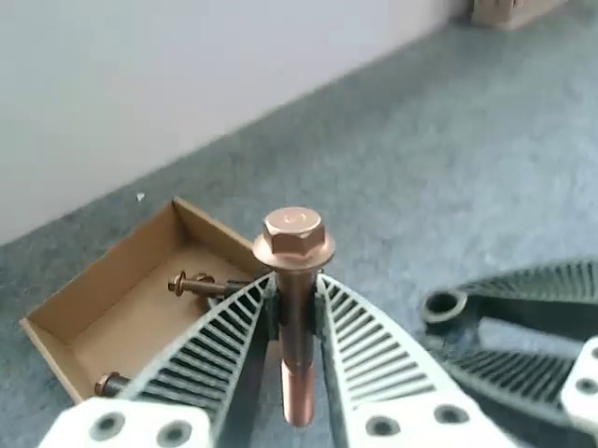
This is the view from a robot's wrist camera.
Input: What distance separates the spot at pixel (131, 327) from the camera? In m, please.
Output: About 0.347 m.
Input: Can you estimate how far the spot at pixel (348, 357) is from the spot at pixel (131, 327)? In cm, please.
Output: 29.9 cm
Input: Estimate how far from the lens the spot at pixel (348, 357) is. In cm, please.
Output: I'd say 9.4 cm.
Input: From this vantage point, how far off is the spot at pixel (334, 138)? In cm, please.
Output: Somewhere near 47.8 cm.
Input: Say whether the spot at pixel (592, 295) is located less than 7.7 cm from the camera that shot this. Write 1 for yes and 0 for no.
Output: 0
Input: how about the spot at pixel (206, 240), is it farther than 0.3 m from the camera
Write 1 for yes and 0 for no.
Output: 1
